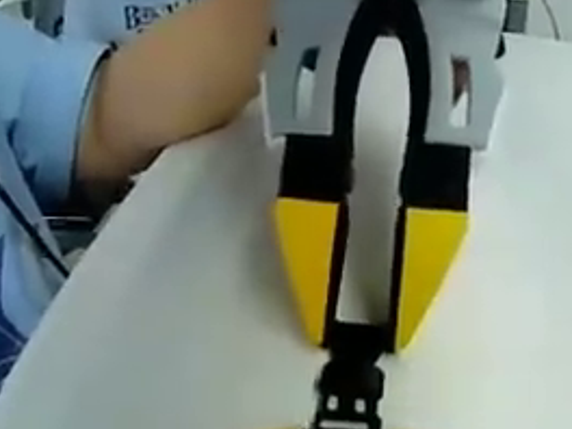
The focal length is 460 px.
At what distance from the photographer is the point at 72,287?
0.186 meters

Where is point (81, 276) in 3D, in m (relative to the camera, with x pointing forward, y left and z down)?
(0.191, 0.093, 0.026)

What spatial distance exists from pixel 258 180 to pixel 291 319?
98 mm

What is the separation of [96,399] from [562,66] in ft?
1.679

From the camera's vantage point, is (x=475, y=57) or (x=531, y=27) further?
(x=531, y=27)

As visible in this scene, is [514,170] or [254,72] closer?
[514,170]

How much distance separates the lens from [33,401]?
138 mm

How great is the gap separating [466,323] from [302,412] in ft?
0.226

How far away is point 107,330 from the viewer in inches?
6.50

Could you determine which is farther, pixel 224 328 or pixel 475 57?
pixel 224 328

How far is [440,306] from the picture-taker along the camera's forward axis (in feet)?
0.533

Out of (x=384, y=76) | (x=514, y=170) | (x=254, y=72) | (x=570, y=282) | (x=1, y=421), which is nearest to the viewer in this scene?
(x=1, y=421)

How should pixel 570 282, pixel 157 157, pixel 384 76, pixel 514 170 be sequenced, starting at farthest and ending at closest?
pixel 384 76
pixel 157 157
pixel 514 170
pixel 570 282

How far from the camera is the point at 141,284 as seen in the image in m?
0.184

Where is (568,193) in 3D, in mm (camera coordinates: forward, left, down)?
(217, -154, -13)

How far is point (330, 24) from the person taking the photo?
0.153 metres

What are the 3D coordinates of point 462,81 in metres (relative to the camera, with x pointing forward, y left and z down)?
(0.151, -0.062, -0.049)

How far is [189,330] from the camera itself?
16.3 centimetres

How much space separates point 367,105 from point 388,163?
8.7 cm

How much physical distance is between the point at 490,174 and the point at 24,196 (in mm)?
284

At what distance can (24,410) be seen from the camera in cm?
13.5

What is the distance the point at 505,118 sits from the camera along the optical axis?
0.974ft

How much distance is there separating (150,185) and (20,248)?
3.64 inches
